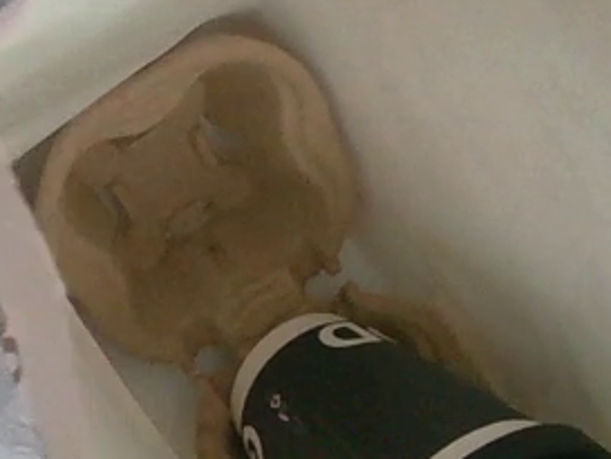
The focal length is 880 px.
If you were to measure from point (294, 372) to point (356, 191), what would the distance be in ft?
0.22

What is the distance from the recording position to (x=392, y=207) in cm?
29.5

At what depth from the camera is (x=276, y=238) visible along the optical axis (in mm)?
324

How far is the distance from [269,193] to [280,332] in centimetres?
5.0

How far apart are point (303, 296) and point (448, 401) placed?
0.289 ft

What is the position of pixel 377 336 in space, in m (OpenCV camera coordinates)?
(0.023, 0.035, 0.291)

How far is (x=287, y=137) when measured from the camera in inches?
11.67

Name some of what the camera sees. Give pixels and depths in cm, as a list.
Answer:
- pulp cup carrier (198,204): 31.9 cm

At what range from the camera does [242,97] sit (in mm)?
292

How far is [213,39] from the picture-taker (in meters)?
0.27

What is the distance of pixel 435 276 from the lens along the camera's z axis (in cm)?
29.4

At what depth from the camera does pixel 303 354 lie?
29.8 cm

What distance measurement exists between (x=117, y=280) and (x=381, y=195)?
9.3 centimetres

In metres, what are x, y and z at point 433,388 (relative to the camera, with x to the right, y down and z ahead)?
(0.036, 0.046, 0.258)

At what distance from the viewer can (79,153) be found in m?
0.27
